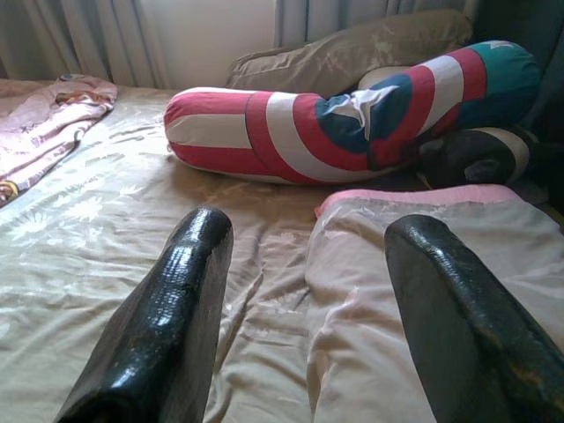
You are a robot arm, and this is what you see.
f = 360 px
Q1. Which would the camera see as farther away: the spot at pixel (484, 117) or the spot at pixel (169, 277)?
A1. The spot at pixel (484, 117)

Q2. From where this photo was taken, how far away is the spot at pixel (259, 298)?
A2. 22.2 inches

Q3. camera to the spot at pixel (397, 256) distance pls
A3. 4.0 inches

Q4. What's the depth to the spot at pixel (19, 128)?
A4. 40.7 inches

Q5. Estimate the camera's range to the spot at pixel (28, 110).
A5. 44.1 inches

Q6. What distance is there between the spot at pixel (19, 128) and the spot at pixel (259, 298)?
A6. 37.7 inches

Q7. How far is the spot at pixel (397, 256) located from the spot at pixel (169, 277)?
A7. 2.5 inches

Q8. Is the camera more than 5 inches away from the spot at pixel (451, 271)? Return a boolean.
A8. False

